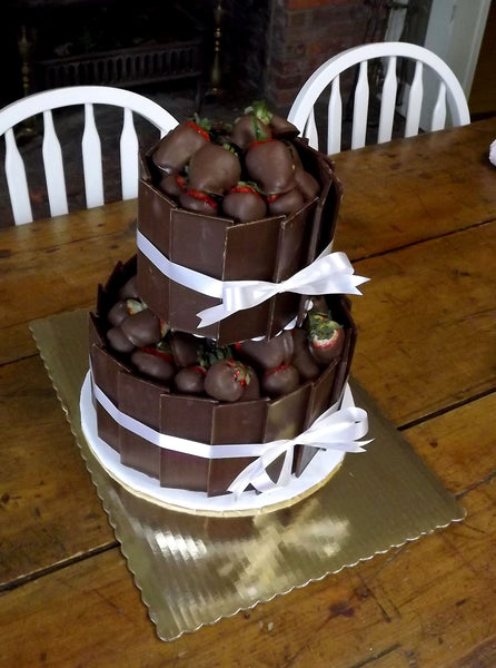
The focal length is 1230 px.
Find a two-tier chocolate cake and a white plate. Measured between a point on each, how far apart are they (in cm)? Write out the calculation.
Two-tier chocolate cake: at (228, 320), depth ≈ 100.6 cm
White plate: at (200, 498), depth ≈ 108.1 cm
Difference in the image plane ≈ 15.8 cm
Depth difference = 108.1 - 100.6 = 7.5 cm
Straight-line distance = √(difference in the image plane² + depth difference²) = √(15.8² + 7.5²) = 17.5 cm
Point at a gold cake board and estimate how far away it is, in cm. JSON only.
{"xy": [260, 538], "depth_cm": 107.3}
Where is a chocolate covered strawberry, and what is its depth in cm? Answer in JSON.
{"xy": [180, 145], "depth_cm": 98.1}
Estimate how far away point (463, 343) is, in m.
1.329
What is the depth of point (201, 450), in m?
1.034
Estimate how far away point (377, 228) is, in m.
1.510
